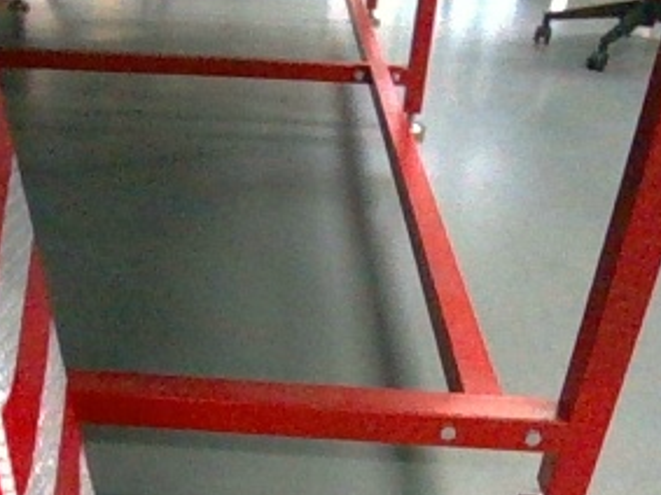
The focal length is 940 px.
How far is point (395,477) located from point (547,423)? I need it in centimeters. Roughly is fine. Answer: I'd say 20 cm.
depth of point (22,344)
I need it in centimeters. Roughly is fine. Answer: I'd say 59 cm.
Please tell me whether point (498,405) or point (430,236) is farther from the camera. Answer: It would be point (430,236).
